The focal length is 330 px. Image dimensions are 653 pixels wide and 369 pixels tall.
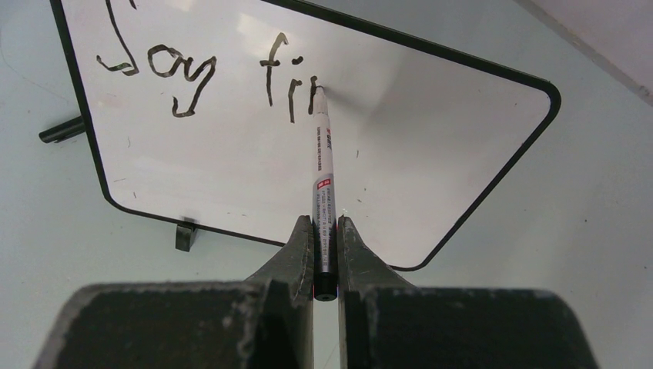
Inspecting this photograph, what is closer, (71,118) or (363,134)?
(363,134)

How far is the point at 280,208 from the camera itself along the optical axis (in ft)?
0.913

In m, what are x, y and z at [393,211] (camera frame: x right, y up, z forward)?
(0.053, -0.020, 0.270)

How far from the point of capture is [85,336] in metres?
0.032

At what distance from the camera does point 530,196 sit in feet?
1.251

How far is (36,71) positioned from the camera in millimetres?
313

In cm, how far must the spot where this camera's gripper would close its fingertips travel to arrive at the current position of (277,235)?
16.2

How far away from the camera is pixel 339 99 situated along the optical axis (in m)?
0.206

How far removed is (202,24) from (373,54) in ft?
0.320

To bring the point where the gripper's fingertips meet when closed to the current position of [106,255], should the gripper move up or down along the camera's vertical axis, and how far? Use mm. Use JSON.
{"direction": "down", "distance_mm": 48}

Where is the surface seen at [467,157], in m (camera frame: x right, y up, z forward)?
(0.095, 0.020, 0.227)

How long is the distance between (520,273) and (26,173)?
511 millimetres

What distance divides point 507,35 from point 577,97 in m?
0.116

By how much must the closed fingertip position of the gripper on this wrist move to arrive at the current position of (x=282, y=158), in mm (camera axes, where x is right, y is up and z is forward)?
(-34, 37, 93)

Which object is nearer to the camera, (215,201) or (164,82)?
(164,82)

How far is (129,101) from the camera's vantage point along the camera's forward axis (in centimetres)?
22.0

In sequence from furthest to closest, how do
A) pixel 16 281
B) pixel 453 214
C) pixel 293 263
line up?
pixel 16 281 > pixel 453 214 > pixel 293 263

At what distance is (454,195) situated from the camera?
255 mm

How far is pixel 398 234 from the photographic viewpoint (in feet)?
0.952

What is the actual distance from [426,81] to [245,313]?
189 millimetres

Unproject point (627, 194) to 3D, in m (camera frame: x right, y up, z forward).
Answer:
(0.366, -0.010, 0.402)

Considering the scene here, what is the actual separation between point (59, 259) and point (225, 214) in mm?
162

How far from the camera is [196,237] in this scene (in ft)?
1.048

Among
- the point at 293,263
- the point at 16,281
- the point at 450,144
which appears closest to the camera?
the point at 293,263

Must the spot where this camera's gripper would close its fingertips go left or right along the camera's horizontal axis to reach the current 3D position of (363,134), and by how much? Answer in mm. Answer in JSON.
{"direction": "right", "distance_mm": 23}

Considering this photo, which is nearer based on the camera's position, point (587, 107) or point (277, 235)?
point (277, 235)

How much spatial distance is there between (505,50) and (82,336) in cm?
47.0
